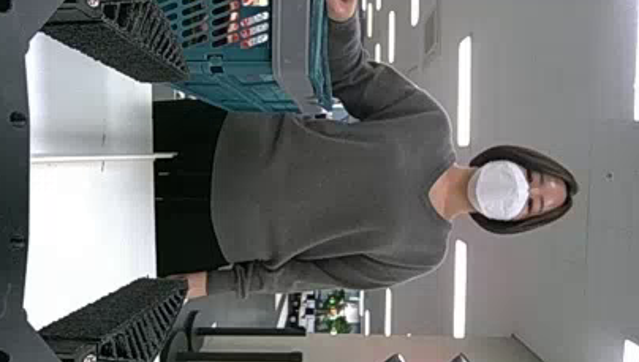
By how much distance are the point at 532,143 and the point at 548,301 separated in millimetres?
1218

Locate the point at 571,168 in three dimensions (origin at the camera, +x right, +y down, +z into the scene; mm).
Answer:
(1705, -86, 2315)

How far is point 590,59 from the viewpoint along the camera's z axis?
2.17 m

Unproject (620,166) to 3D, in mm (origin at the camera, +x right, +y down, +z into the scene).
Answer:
(1693, -81, 1926)

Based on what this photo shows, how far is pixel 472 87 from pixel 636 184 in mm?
2344

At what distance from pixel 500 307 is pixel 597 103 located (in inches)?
79.16

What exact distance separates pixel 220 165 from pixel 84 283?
34.5 cm

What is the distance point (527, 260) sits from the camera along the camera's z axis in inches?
110.33

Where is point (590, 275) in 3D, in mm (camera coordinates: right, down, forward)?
(1696, 595, 2142)

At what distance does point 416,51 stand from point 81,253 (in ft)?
21.48

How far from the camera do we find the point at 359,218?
2.370 ft

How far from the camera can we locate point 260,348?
283.4 centimetres

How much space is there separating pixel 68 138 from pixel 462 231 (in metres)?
4.29

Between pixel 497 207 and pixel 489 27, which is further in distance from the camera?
pixel 489 27

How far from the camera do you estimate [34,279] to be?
36.8 centimetres

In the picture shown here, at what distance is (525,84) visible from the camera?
9.349 feet

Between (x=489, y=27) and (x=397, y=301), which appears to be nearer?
(x=489, y=27)

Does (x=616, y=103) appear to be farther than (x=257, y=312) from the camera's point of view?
No

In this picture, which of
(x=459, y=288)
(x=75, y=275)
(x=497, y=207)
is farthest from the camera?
(x=459, y=288)

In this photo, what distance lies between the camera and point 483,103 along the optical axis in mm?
3610

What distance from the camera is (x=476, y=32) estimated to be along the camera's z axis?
378.0 centimetres

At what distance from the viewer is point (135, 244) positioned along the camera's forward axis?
559mm

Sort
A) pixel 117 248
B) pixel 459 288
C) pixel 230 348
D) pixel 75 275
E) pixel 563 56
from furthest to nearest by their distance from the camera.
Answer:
pixel 459 288 > pixel 230 348 > pixel 563 56 > pixel 117 248 > pixel 75 275
